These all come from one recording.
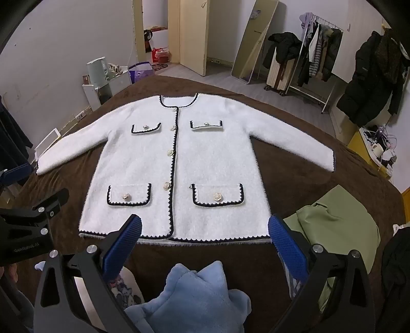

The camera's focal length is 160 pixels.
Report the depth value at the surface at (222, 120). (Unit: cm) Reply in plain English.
About 44.4 centimetres from the camera.

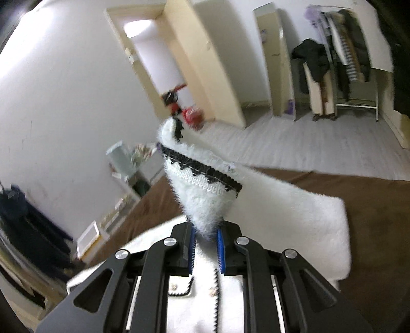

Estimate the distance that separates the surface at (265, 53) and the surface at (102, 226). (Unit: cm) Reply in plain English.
About 223.9 centimetres, straight-line.

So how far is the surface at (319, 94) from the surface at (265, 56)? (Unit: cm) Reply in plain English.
Approximately 68.2 centimetres.

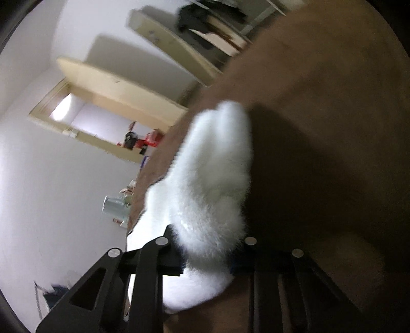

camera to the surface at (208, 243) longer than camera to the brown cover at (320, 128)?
No

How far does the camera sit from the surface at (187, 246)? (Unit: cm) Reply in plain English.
Its depth is about 8.3 centimetres.

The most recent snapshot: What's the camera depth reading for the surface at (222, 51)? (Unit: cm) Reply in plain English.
That's 117.3 centimetres.

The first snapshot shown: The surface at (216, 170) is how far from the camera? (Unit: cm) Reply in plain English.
35.0 centimetres, roughly.

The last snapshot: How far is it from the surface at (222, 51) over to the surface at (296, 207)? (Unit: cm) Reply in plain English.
I get 161.0 centimetres.

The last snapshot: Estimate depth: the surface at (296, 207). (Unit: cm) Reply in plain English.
It's 10.4 centimetres away.

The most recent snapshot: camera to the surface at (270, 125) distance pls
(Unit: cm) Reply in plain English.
Approximately 14.9 centimetres.

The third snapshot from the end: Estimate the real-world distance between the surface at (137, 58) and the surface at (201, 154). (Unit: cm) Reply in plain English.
About 169.0 centimetres.

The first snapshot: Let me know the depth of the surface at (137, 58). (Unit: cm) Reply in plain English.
Roughly 129.4 centimetres.

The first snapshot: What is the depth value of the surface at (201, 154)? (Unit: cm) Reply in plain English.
About 37.3 centimetres from the camera.

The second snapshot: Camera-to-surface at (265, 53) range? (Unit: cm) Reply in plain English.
I'd say 120.4 centimetres.

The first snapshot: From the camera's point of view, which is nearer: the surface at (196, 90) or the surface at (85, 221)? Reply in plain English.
the surface at (85, 221)

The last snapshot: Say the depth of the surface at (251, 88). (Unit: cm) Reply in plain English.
It's about 19.9 centimetres away.

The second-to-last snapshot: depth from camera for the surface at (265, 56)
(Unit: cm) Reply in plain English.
121.8 centimetres or so.

